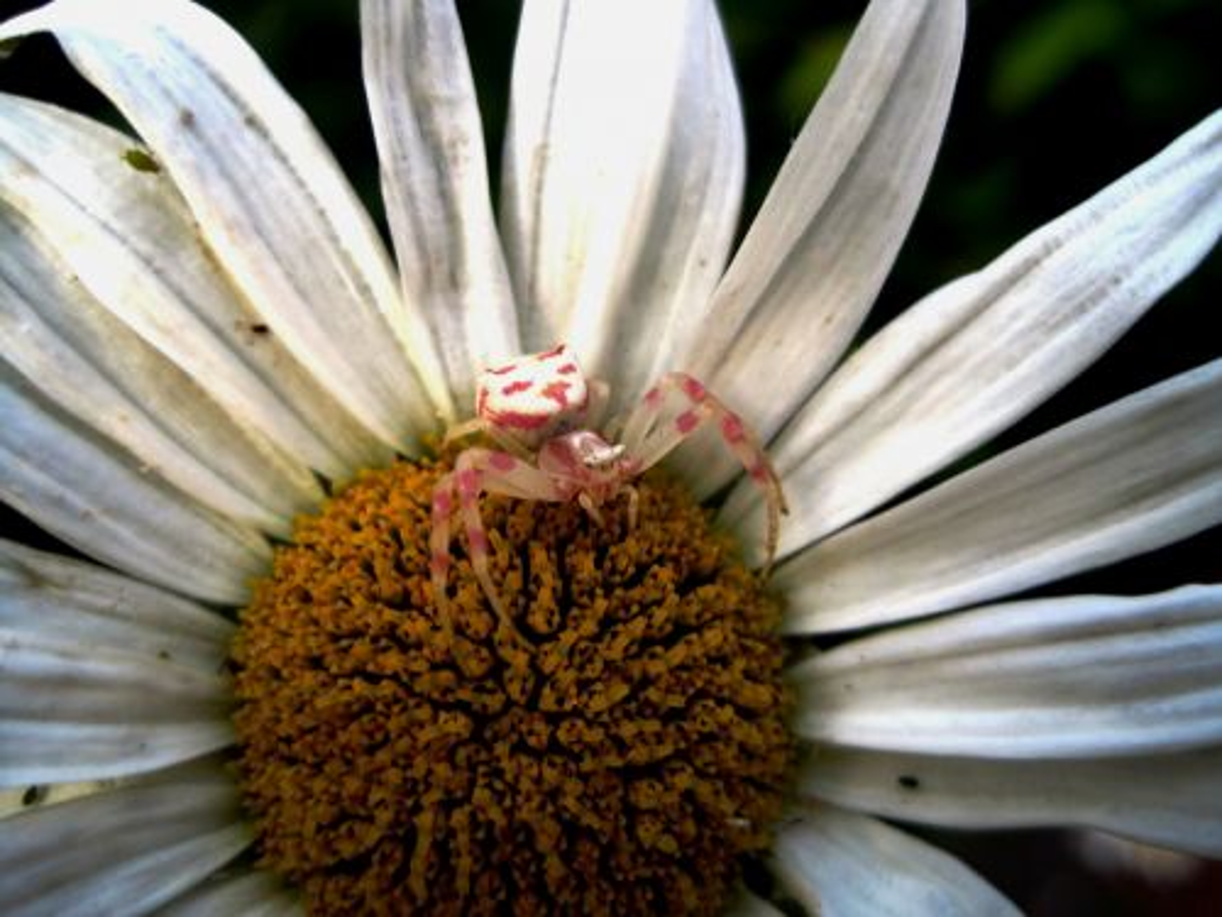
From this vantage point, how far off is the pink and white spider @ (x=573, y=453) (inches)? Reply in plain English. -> The pink and white spider @ (x=573, y=453) sits 4.2 inches from the camera.
